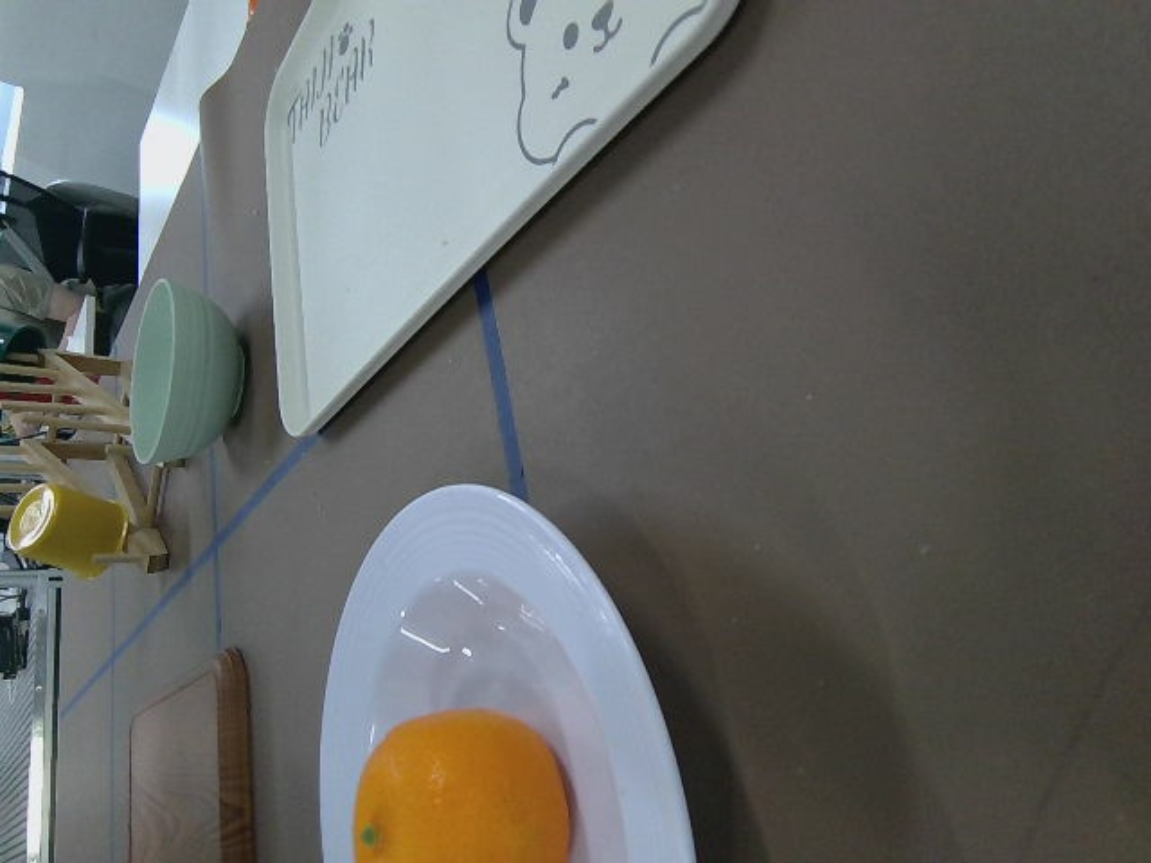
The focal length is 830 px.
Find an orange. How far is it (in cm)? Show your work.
Pixel: (461, 786)
Edges: (360, 785), (562, 785)
Span in pixels = 562 − 360 = 202 px
Real span ≈ 5.7 cm
Distance from the camera = focal length × real span / span in pixels = 830 × 5.7 / 202 = 23.4 cm
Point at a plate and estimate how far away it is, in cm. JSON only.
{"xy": [477, 610], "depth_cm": 28.5}
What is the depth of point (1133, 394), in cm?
15.0
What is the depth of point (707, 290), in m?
0.239
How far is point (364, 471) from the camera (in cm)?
41.7
